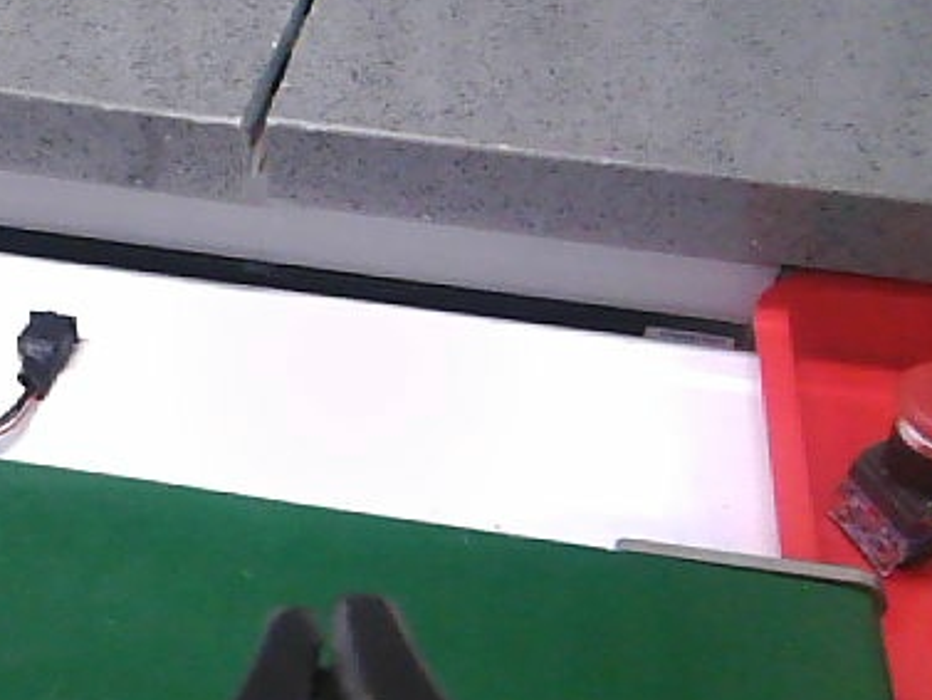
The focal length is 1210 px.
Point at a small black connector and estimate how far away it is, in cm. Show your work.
Pixel: (48, 340)
Endpoints: (24, 384), (62, 315)
Span in the image = sqrt((62 - 24)**2 + (384 - 315)**2) = 79 px
Real span ~ 3.5 cm
Depth = focal length * real span / span in the image = 1210 * 3.5 / 79 = 53.6 cm
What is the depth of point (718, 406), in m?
0.508
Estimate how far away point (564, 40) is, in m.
0.532
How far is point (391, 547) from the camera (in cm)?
36.9
